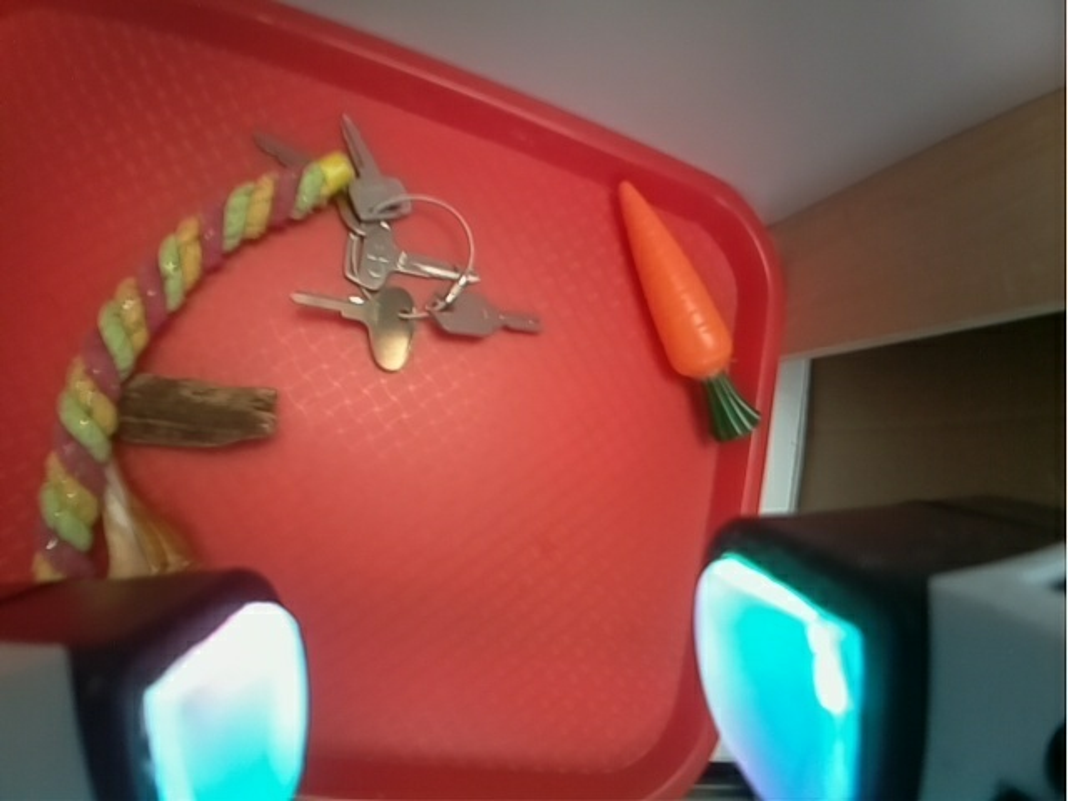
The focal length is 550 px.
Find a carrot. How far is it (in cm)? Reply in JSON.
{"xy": [695, 334], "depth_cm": 24.6}
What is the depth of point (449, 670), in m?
0.22
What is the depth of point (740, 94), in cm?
21.6
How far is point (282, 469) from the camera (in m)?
0.21
